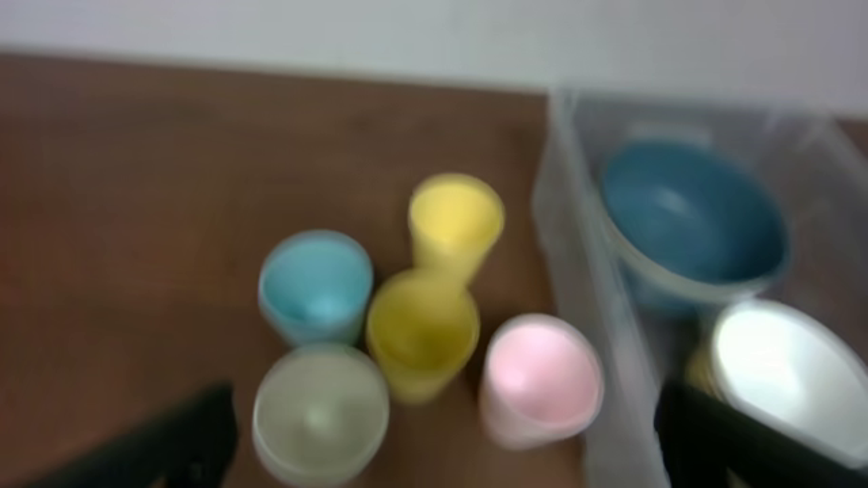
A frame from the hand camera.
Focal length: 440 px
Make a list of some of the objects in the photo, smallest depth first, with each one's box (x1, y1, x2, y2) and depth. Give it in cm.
1. white bowl: [252, 344, 389, 487]; 33.4 cm
2. pink cup: [480, 314, 604, 450]; 34.5 cm
3. yellow cup: [366, 270, 480, 404]; 35.6 cm
4. blue cup: [259, 230, 373, 346]; 35.8 cm
5. white bowl: [711, 300, 868, 468]; 37.4 cm
6. yellow cup: [410, 174, 505, 283]; 39.9 cm
7. clear plastic bin: [533, 91, 868, 488]; 40.6 cm
8. dark blue bowl: [602, 141, 789, 308]; 44.2 cm

